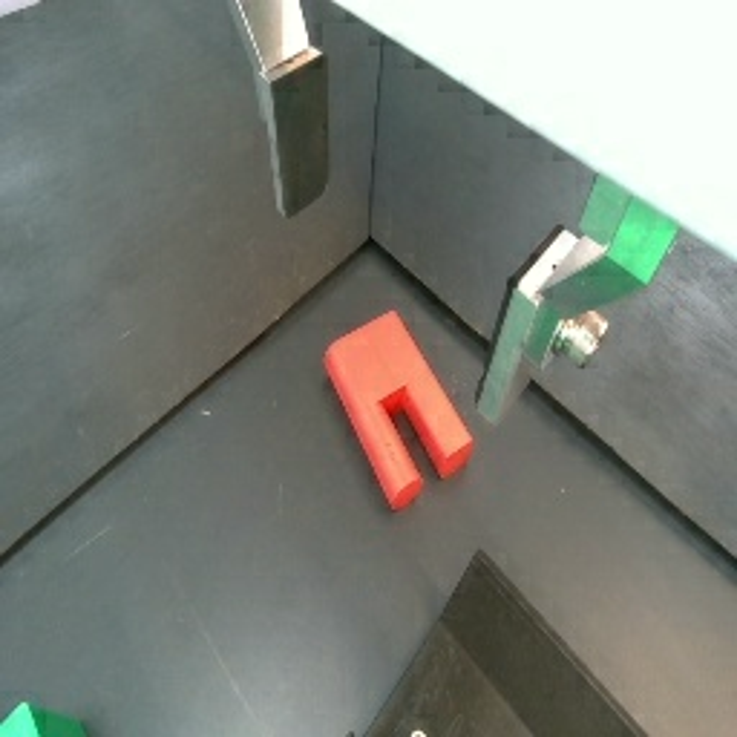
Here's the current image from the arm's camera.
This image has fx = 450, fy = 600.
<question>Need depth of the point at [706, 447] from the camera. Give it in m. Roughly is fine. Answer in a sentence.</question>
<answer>Relative to the camera, the point at [706, 447] sits at a depth of 0.28m.</answer>
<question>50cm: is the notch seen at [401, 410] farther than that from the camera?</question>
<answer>no</answer>
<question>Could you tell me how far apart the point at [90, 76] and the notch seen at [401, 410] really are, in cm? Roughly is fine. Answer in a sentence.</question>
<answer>A string stretched from the point at [90, 76] to the notch seen at [401, 410] would measure 27cm.</answer>
